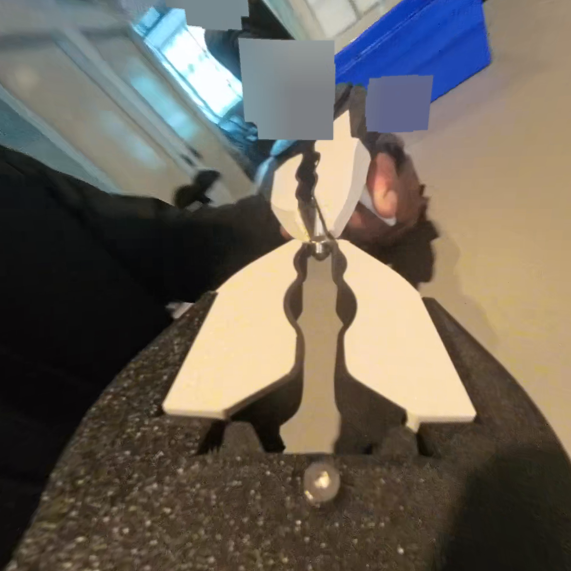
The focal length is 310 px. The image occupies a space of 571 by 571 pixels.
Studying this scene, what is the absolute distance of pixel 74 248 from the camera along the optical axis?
33.2 centimetres

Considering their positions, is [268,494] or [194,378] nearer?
[268,494]

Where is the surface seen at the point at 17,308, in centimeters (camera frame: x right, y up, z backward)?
(-20.9, -1.5, -27.4)

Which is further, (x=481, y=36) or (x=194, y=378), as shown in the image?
(x=481, y=36)

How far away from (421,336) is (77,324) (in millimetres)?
317

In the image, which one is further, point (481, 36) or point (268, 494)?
point (481, 36)

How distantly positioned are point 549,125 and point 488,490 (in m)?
0.306

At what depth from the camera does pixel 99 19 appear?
3.040m

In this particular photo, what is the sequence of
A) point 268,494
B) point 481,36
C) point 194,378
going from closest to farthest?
point 268,494, point 194,378, point 481,36

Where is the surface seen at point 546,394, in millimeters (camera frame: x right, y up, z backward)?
(118, -48, -131)

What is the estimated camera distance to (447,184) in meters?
0.265

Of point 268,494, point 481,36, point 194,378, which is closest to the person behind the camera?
point 268,494

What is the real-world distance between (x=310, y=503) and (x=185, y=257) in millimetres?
382

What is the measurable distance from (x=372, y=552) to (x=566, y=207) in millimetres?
228

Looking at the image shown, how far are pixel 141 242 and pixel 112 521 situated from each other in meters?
0.383

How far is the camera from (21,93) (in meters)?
2.232

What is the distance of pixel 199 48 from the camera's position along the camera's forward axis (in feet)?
13.068

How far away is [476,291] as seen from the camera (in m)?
0.184

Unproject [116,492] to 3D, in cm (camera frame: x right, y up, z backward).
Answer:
(-2.6, -3.3, -5.6)

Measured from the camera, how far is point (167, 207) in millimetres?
435

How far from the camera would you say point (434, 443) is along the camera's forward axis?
57mm

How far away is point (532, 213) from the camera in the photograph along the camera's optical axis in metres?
0.189

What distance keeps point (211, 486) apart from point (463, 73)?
501mm
